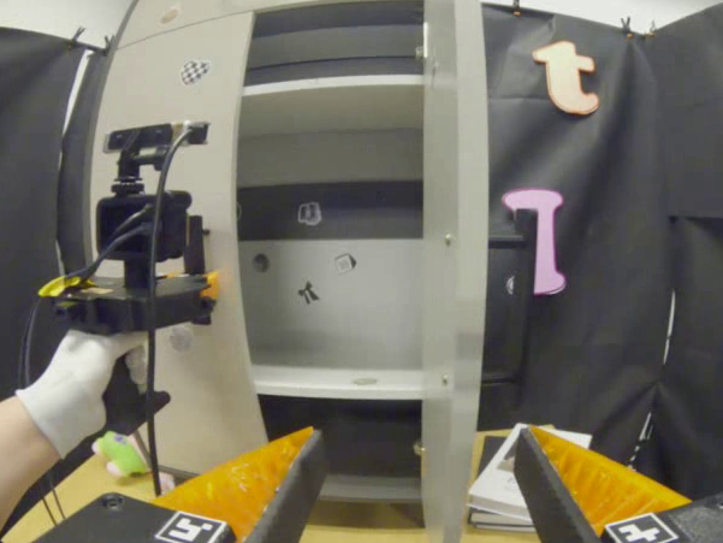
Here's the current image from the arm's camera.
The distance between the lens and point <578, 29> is 0.841 m.
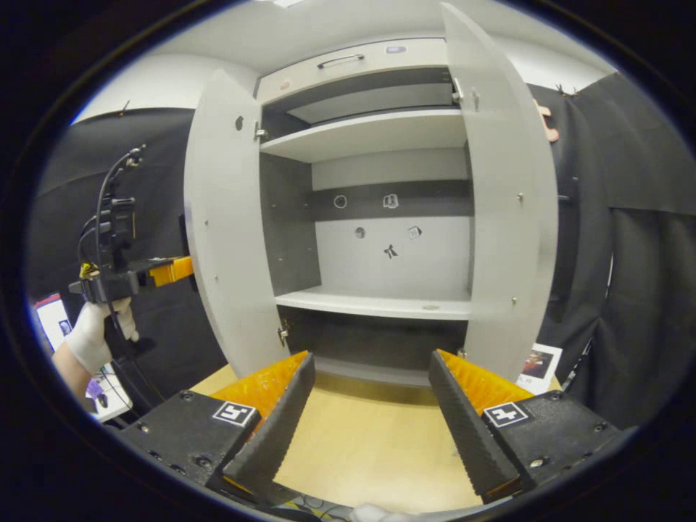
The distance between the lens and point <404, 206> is 0.677 m.
